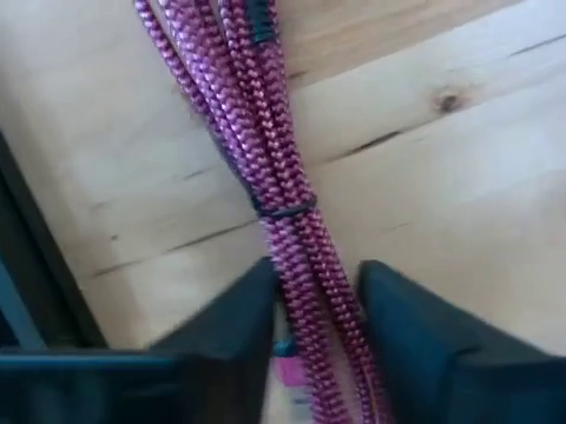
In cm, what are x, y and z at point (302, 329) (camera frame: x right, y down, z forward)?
(0.5, 2.8, 9.1)

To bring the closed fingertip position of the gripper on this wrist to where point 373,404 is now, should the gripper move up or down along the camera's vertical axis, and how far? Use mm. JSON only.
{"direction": "down", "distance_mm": 28}

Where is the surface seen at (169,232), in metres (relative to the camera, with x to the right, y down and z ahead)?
(-0.029, 0.005, 0.097)

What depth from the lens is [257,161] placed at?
0.085 metres

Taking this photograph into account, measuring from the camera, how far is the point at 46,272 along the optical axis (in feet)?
0.320

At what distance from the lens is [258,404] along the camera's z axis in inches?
3.04

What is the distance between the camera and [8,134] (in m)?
0.095

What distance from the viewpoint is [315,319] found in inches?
3.56

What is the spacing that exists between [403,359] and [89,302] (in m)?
0.084

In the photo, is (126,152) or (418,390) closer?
(418,390)

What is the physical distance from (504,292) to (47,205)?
0.120 meters

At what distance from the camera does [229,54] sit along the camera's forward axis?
0.273ft

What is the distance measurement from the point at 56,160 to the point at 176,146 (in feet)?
0.102

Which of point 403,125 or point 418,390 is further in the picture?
point 403,125

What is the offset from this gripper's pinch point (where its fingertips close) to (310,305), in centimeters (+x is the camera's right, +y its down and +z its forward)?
(-0.5, 0.2, -2.0)

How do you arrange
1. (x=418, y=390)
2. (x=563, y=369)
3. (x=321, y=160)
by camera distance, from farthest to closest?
1. (x=321, y=160)
2. (x=418, y=390)
3. (x=563, y=369)

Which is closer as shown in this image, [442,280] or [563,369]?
[563,369]

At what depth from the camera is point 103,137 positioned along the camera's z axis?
92mm

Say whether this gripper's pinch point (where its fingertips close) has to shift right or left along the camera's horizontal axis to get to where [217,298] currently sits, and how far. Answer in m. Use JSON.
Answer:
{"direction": "left", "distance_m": 0.025}

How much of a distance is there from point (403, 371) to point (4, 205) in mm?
100

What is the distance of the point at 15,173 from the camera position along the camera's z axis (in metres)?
0.095

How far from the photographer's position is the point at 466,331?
64 mm

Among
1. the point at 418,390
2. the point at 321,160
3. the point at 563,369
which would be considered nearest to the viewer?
the point at 563,369

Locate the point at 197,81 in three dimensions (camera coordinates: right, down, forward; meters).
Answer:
(-0.019, -0.029, 0.084)

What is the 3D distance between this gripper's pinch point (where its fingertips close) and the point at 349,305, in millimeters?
19

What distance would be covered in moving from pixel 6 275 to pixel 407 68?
10.5 centimetres
